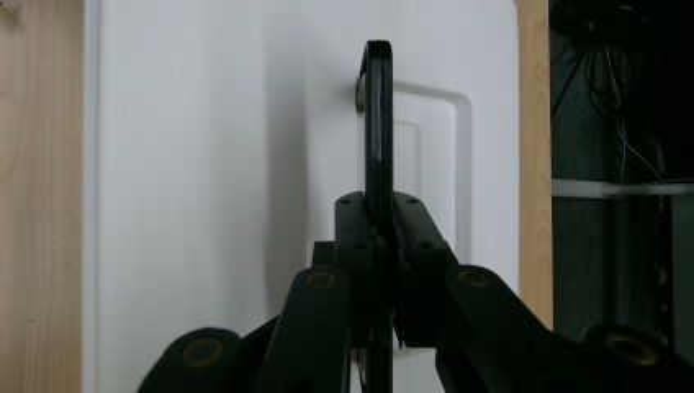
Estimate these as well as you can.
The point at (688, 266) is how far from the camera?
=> 1190mm
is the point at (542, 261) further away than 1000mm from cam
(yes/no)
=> no
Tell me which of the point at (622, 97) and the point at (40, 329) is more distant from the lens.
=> the point at (622, 97)
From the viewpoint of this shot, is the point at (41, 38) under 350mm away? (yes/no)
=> yes
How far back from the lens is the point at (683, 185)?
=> 1141mm
